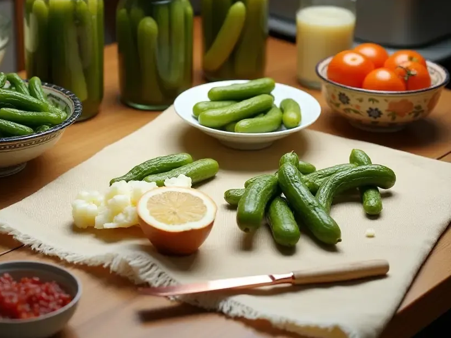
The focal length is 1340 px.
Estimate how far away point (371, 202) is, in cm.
139.0
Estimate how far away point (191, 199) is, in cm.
132.7
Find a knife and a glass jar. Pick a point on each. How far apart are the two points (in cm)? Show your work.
Knife: pixel (280, 278), depth: about 125.8 cm
Glass jar: pixel (67, 25), depth: about 159.4 cm
Difference across the image: about 33.7 cm
Depth difference = 159.4 - 125.8 = 33.6 cm
Total distance = sqrt(difference across the image^2 + depth difference^2) = sqrt(33.7^2 + 33.6^2) = 47.6 cm
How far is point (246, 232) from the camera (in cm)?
134.1
